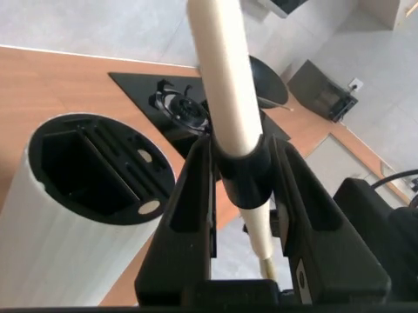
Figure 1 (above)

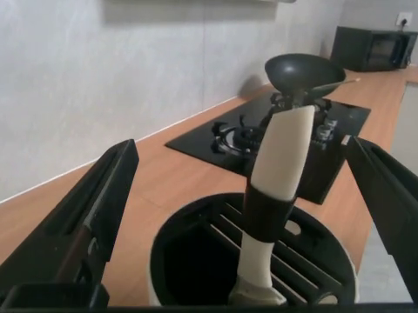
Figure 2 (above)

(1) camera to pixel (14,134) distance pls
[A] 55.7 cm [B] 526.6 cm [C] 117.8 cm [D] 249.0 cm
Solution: A
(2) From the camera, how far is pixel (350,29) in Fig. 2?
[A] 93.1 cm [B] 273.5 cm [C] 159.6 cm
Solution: C
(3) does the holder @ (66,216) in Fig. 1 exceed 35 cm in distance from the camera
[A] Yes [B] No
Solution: B
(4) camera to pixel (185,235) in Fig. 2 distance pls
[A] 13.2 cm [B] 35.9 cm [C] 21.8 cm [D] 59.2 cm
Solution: C
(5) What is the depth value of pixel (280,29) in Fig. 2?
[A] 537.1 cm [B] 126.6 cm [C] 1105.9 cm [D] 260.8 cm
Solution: B
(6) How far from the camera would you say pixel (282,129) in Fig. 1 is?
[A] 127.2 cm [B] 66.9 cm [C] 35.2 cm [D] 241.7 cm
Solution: A
